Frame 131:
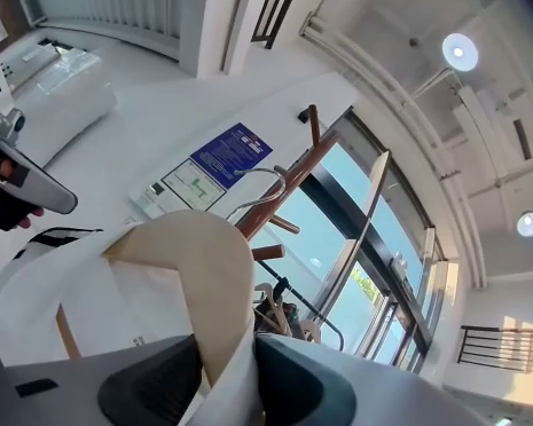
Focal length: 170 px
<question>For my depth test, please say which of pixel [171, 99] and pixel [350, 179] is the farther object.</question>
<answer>pixel [350, 179]</answer>
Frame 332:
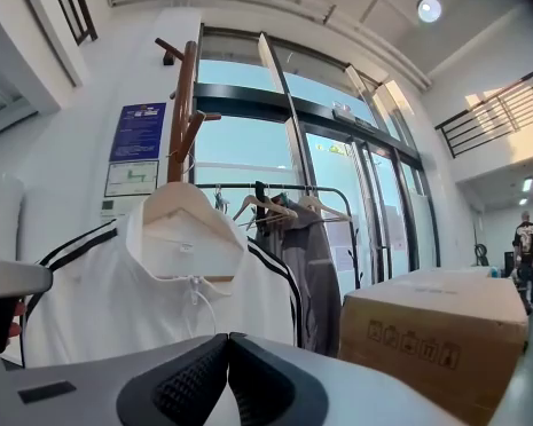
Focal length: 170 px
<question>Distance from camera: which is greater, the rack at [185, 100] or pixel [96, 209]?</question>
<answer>pixel [96, 209]</answer>
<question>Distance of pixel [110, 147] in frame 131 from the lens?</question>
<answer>74.8 cm</answer>
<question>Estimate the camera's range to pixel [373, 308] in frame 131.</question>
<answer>166.0 cm</answer>
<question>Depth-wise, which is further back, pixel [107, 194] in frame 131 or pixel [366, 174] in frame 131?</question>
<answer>pixel [366, 174] in frame 131</answer>
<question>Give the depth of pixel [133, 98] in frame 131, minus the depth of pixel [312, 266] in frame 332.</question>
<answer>15.9 cm</answer>
